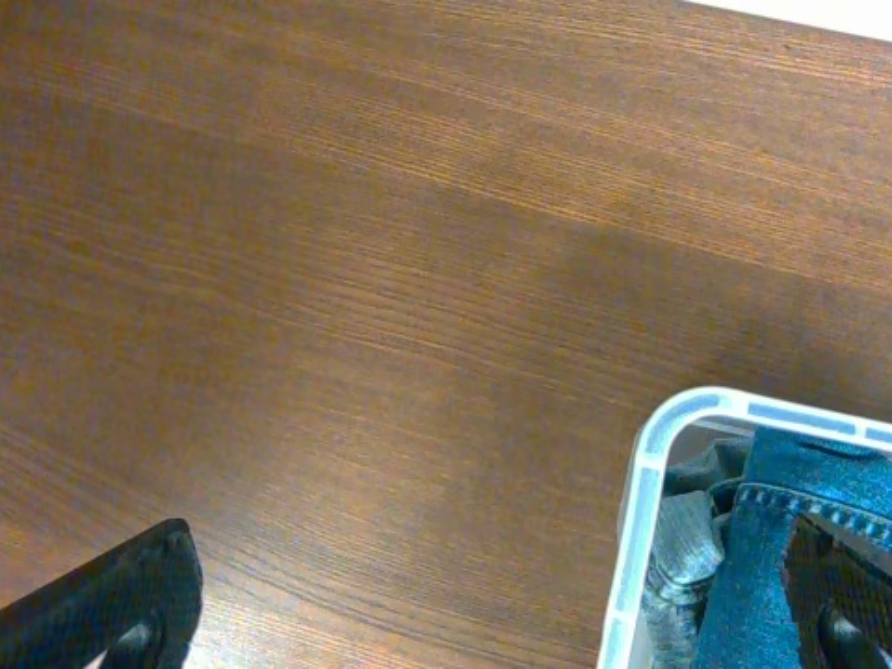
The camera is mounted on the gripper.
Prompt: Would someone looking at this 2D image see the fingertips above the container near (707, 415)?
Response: No.

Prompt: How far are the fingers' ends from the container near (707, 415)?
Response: 14.8 cm.

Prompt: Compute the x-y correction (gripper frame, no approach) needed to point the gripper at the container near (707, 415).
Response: Right 7.8 cm / down 5.1 cm.

